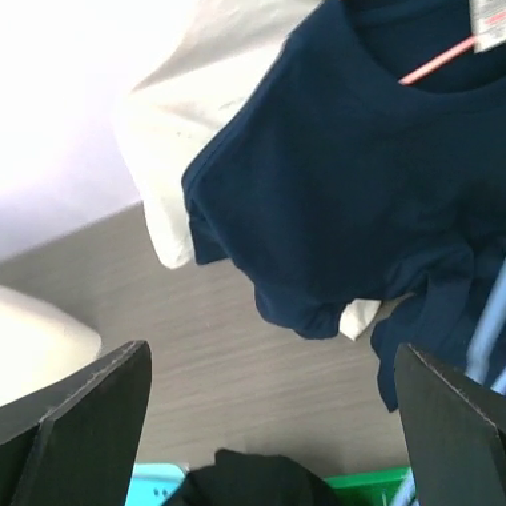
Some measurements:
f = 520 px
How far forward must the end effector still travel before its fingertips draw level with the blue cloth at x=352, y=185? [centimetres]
21.3 cm
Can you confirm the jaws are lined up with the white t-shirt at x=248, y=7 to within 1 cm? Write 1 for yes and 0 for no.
0
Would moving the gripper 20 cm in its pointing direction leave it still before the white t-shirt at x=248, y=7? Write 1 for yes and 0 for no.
1
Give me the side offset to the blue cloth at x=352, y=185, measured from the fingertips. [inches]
2.1 in to the right
